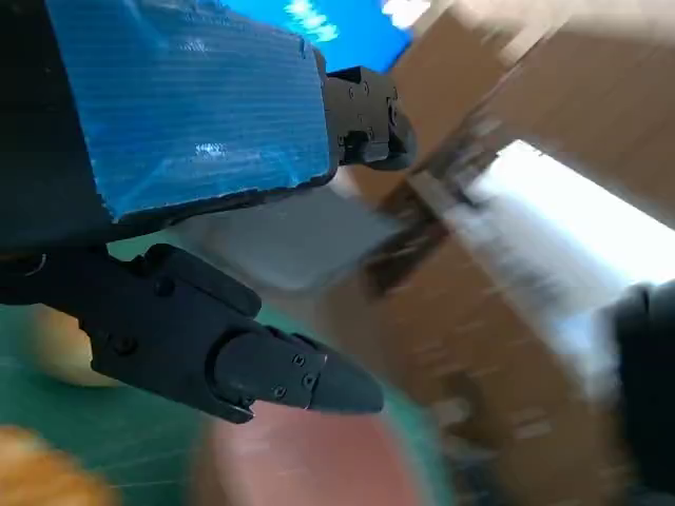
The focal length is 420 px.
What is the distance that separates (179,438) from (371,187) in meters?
3.19

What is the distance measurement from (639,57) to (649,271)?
53.20 inches

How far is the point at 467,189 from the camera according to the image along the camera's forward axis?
3191 millimetres

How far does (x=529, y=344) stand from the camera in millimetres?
1932

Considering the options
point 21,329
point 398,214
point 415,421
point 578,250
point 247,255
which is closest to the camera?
point 21,329

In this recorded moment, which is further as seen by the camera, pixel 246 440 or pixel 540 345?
pixel 540 345

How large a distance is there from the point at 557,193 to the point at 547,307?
78.7 cm

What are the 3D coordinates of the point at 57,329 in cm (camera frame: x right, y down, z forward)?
(-19.5, 5.2, 28.7)

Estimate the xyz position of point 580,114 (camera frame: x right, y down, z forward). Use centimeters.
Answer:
(148.7, -86.0, 249.1)

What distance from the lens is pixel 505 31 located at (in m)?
3.54

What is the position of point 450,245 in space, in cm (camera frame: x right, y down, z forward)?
(75.6, -7.0, 272.4)

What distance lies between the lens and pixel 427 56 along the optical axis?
351.6 centimetres

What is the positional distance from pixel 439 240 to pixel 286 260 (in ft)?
6.17

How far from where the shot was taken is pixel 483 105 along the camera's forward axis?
10.938 feet

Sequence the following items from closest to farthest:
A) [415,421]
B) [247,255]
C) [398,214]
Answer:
1. [415,421]
2. [247,255]
3. [398,214]

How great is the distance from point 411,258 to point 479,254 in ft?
1.76

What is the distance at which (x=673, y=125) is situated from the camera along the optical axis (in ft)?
6.64

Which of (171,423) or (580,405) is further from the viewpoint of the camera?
(580,405)

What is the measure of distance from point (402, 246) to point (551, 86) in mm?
1488

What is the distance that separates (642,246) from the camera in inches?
80.04

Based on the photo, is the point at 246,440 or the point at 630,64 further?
the point at 630,64

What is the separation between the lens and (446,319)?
2366 millimetres

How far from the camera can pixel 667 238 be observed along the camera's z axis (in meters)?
1.96
